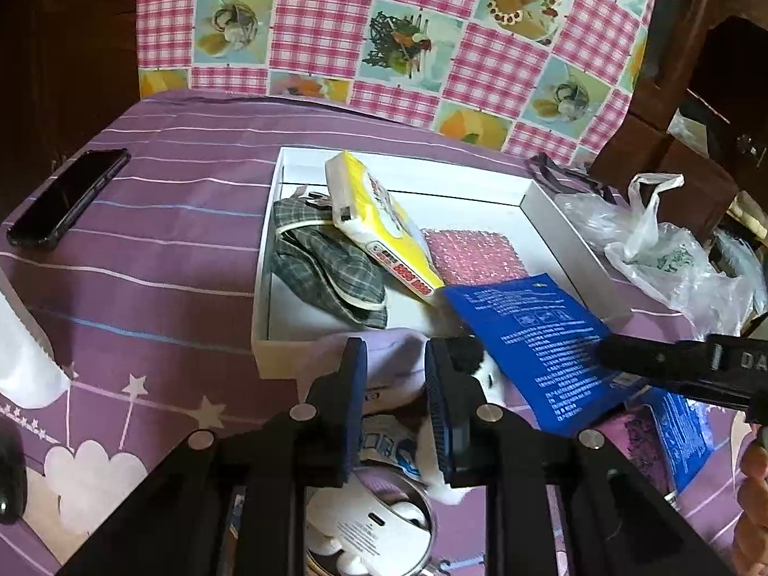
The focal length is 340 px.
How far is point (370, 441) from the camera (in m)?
0.14
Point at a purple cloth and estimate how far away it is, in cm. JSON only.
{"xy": [165, 276], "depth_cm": 19.7}
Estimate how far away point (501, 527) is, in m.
0.04
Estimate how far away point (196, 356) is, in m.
0.17
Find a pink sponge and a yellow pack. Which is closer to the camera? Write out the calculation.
Pink sponge: at (470, 257), depth ~ 25.5 cm
Yellow pack: at (381, 232), depth ~ 17.4 cm
Depths: 17.4 < 25.5
Closer: yellow pack
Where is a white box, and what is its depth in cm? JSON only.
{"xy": [575, 243], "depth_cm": 28.4}
